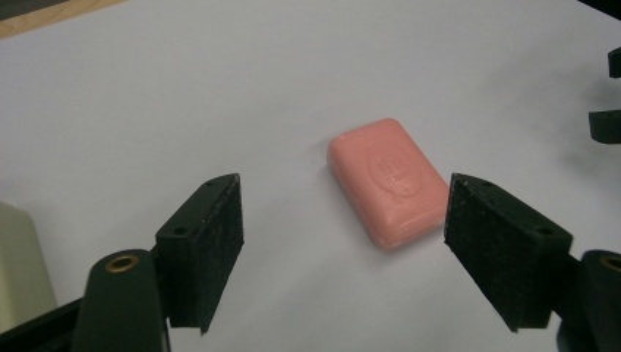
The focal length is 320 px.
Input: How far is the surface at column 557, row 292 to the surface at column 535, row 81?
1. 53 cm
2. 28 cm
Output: 2.
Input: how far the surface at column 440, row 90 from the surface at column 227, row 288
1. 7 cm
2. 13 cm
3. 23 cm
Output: 3.
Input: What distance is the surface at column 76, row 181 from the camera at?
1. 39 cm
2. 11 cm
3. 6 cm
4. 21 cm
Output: 4.
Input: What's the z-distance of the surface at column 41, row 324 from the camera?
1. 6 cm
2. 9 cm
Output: 1.
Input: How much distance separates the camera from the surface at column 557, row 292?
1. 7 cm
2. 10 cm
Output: 1.
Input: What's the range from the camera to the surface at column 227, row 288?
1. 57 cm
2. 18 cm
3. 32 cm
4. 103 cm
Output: 2.
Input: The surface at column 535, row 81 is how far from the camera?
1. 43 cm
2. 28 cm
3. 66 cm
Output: 2.
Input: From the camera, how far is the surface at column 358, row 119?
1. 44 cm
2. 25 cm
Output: 2.
